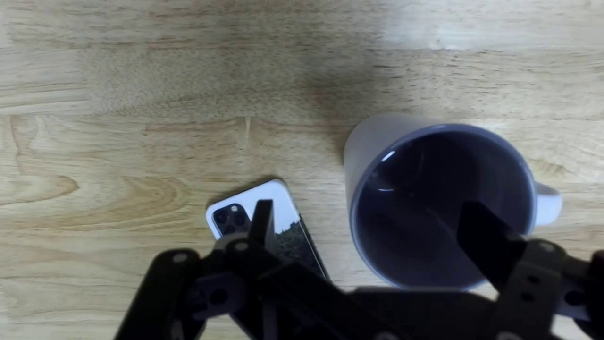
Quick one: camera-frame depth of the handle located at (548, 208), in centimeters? 18.1
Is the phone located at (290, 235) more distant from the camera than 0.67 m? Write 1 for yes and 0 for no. 0
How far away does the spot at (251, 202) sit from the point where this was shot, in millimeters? 287
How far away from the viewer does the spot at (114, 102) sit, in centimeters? 27.6
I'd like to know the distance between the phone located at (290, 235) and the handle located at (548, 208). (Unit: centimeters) 18.2
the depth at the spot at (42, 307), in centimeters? 33.3
